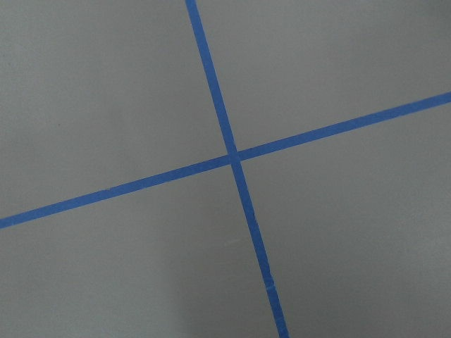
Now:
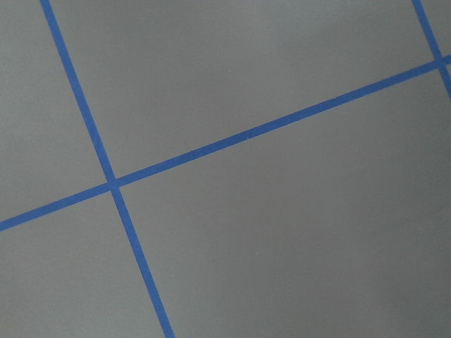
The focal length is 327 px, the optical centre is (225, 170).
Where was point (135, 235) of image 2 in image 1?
out of view
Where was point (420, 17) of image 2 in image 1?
[220, 101]
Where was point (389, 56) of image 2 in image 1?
[178, 145]
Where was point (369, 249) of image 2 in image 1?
out of view
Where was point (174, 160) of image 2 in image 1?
out of view
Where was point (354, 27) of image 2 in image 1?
[142, 109]
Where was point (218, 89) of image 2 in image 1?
out of view
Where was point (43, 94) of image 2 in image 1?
out of view
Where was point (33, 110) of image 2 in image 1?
out of view
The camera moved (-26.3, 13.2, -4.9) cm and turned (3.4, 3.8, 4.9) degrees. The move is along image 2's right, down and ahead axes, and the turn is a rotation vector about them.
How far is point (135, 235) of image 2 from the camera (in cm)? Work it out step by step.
In image 1: out of view, so can't triangulate
Estimated depth ≈ 37.1 cm
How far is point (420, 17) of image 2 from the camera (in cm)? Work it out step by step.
In image 1: (220, 101)
Lens distortion: small
Without the rotation = (220, 101) rotated by (-3.4, -3.8, -4.9) degrees = (193, 122)
Parallax in x = 193 - 420 = -227 px
Pixels from centre = 193 - 225 = -32 px
Depth = (focal length × move right - pixels from centre × move ahead) / parallax = (327 × (-26.3) - (-32) × (-4.9)) / (-227) = (-8600.1 - 156.8) / (-227) = -8756.9 / (-227) = 38.6 cm
